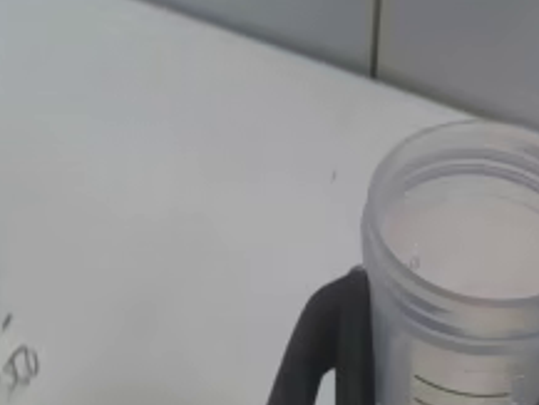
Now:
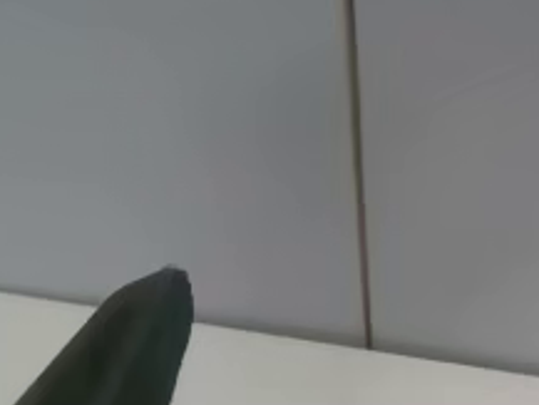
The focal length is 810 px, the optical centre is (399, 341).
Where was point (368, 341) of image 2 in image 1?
[373, 70]
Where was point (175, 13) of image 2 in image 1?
out of view
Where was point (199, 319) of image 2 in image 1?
[212, 19]
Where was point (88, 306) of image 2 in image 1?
out of view
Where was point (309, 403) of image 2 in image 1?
[307, 121]
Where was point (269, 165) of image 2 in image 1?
out of view
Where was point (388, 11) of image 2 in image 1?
out of view
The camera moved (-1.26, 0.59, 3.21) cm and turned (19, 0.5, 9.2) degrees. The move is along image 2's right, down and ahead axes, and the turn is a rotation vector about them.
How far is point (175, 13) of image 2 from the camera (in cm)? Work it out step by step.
Same point in image 1: out of view, so can't triangulate
Depth by eye ≈ 27.4 cm
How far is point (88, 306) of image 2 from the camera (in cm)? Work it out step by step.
Same point in image 1: out of view, so can't triangulate
Depth by eye ≈ 40.9 cm
